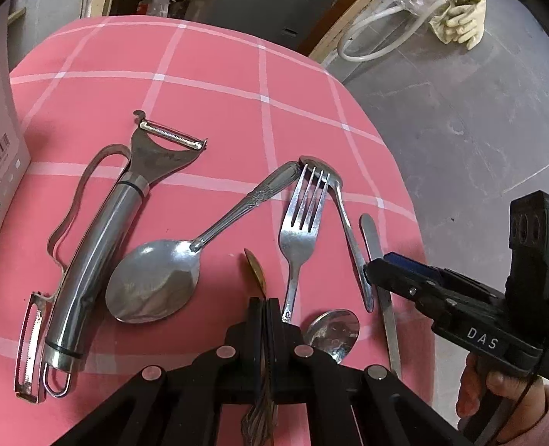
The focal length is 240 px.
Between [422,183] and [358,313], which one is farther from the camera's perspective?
[422,183]

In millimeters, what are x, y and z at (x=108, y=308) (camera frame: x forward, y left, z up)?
(79, 71, -35)

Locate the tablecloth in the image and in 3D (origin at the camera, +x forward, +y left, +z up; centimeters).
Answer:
[220,73], at (19.3, 5.0, 14.7)

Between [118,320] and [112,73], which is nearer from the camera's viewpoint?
[118,320]

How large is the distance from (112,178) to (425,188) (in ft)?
2.15

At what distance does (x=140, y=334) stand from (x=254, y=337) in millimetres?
56

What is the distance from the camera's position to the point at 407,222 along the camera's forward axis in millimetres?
233

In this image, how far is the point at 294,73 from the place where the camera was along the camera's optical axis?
0.824 ft

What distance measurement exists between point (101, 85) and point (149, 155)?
0.09m

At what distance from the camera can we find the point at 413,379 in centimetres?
16.0

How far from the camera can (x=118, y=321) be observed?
0.08m

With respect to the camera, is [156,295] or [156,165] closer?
[156,295]

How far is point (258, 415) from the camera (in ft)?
0.31

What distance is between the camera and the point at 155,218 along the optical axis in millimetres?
120

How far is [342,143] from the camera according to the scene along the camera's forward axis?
0.765ft

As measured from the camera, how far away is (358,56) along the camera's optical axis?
59.2 centimetres

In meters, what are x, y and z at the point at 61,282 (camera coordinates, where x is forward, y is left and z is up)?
(0.071, 0.094, -0.024)

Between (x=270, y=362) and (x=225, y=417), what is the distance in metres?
0.06

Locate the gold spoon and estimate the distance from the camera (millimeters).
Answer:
(254,269), 128 millimeters
